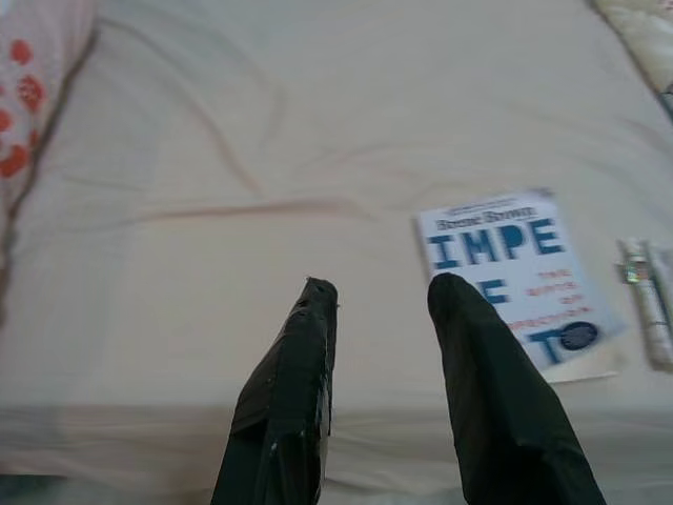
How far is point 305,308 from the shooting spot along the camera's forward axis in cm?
8.6

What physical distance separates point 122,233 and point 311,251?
0.140 metres

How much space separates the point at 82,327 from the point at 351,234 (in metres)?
0.189

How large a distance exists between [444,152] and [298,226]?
0.459 feet

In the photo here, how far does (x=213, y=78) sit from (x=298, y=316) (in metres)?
0.387

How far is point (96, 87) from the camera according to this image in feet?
1.277

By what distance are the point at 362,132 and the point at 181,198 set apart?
159 mm

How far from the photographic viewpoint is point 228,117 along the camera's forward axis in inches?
14.78

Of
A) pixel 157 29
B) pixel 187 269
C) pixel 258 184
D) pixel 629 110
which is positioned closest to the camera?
pixel 187 269

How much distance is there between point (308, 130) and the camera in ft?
1.211

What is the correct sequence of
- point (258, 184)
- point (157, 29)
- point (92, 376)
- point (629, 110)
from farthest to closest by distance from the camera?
point (157, 29), point (629, 110), point (258, 184), point (92, 376)

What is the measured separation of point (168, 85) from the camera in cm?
39.7

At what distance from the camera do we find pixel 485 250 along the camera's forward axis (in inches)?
11.59

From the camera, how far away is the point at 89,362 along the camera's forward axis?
262 millimetres

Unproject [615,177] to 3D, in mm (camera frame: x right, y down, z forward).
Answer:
(218, -64, 349)

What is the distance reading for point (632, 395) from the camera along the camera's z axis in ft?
0.851

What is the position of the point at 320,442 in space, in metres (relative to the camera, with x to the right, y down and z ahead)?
(-0.004, 0.030, 0.067)

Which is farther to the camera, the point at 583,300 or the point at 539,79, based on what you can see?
the point at 539,79

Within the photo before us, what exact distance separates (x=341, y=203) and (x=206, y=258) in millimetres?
107

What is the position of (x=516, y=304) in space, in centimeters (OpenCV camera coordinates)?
(10.8, 3.2, 27.3)

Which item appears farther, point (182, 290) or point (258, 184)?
point (258, 184)

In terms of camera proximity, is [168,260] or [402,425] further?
[168,260]

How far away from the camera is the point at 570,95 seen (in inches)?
15.91
